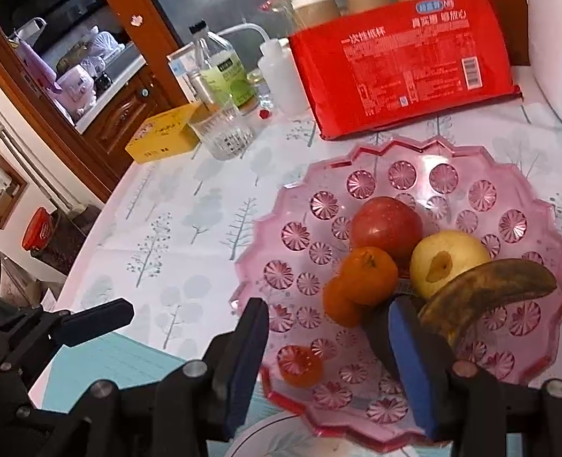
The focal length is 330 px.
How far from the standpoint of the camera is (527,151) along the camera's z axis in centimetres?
30.3

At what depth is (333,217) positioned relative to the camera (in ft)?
1.07

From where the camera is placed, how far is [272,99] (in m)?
0.56

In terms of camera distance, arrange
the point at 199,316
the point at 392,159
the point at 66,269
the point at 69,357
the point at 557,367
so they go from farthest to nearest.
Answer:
the point at 66,269 → the point at 69,357 → the point at 199,316 → the point at 392,159 → the point at 557,367

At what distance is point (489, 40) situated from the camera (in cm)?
30.0

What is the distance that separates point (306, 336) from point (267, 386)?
67 millimetres

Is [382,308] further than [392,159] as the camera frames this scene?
No

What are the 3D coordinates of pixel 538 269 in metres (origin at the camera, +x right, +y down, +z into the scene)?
(0.171, 0.029, 0.168)

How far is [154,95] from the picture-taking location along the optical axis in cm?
156.1

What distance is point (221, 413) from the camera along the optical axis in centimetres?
7.0

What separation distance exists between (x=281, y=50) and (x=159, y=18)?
326 millimetres

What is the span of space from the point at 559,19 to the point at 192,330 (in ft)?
1.80

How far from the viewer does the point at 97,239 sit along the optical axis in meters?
0.58

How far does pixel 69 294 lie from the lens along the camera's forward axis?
52.7 centimetres

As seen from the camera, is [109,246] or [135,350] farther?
[109,246]

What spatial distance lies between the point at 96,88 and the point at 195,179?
122.4 cm

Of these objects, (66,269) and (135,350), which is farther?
(66,269)

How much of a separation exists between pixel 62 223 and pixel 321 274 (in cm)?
143.5

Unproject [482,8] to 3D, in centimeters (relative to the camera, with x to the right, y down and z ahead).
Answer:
(23.9, -27.6, 27.9)

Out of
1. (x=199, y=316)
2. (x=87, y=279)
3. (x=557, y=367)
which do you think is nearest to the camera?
(x=557, y=367)

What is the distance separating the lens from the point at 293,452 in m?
0.24

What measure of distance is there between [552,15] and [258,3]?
49.5 centimetres

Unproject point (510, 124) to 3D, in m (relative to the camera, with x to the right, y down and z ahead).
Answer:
(0.295, -0.138, 0.334)
